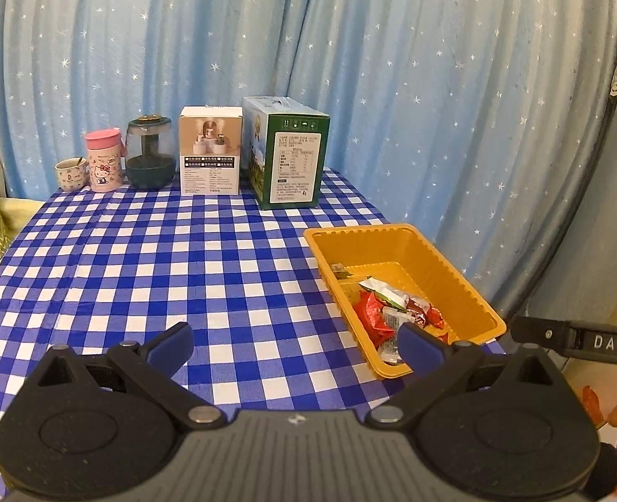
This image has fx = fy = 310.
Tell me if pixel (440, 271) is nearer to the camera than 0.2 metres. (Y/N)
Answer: N
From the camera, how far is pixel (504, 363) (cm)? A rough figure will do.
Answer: 8 centimetres
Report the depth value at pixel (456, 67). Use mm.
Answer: 792 millimetres
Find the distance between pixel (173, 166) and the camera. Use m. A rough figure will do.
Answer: 0.67 metres
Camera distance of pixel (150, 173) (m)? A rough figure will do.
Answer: 0.64 metres
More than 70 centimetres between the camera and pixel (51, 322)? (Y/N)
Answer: N
